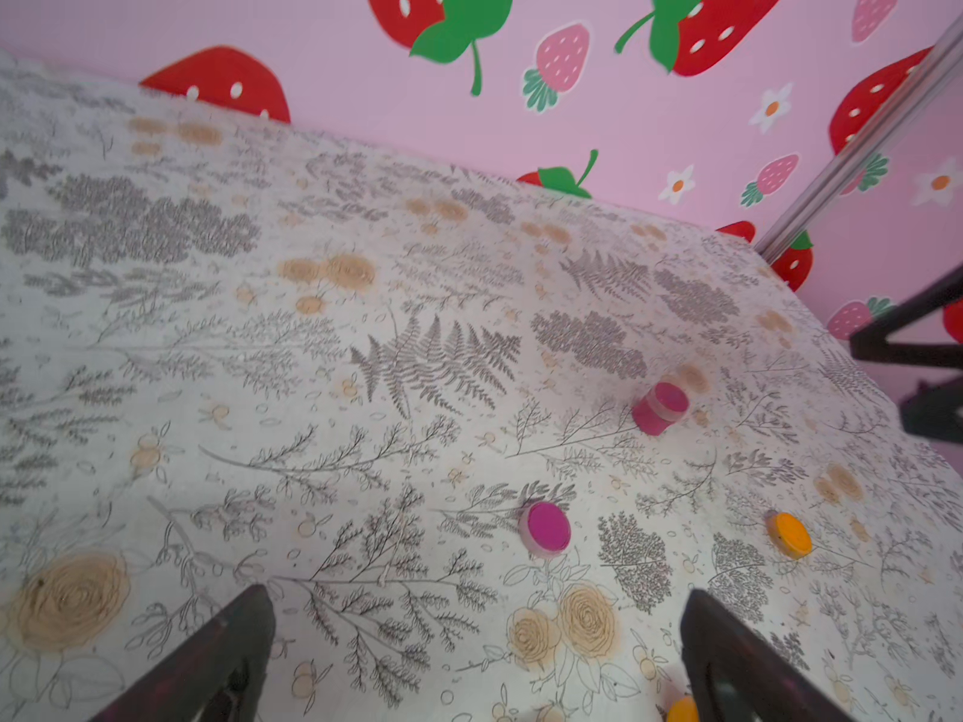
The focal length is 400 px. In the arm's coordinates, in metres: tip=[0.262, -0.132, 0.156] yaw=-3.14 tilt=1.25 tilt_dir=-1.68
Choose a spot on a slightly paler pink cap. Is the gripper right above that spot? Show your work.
Slightly paler pink cap: pixel (670, 396)
Spot straight below the gripper: (396, 694)
Offset right in the picture ~ 0.187 m
Offset up in the picture ~ 0.186 m
Picture right, in the arm's axes = (cos(yaw), sin(yaw)) = (cos(-3.14), sin(-3.14)) = (-1.000, -0.002)
Picture up, in the arm's axes = (-sin(yaw), cos(yaw)) = (0.002, -1.000)
Move = offset right * picture right + offset up * picture up = 0.187 * (-1.000, -0.002) + 0.186 * (0.002, -1.000) = (-0.187, -0.186) m
New position = tip + move = (0.262, -0.132) + (-0.187, -0.186) = (0.075, -0.318) m
Distance to move = sqrt((-0.187)**2 + (-0.186)**2) = 0.264 m
Lined up (within 0.02 m)? 0.264 >= 0.02, so no
